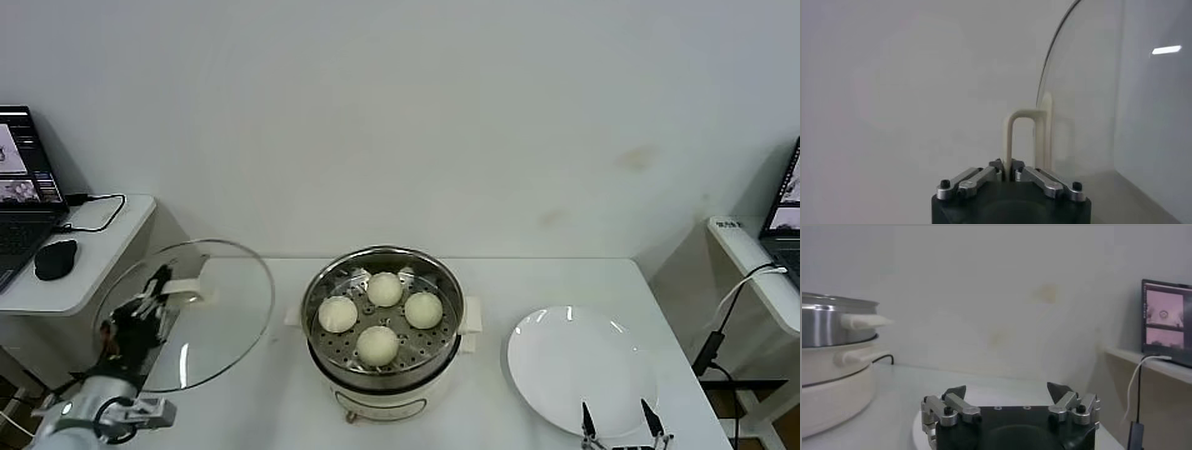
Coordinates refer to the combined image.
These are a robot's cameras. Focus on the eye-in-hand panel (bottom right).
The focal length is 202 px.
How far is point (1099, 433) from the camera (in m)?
0.438
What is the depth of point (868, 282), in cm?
67.5
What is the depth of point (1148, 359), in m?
0.555
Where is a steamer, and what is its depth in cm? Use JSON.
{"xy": [832, 357], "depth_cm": 31.3}
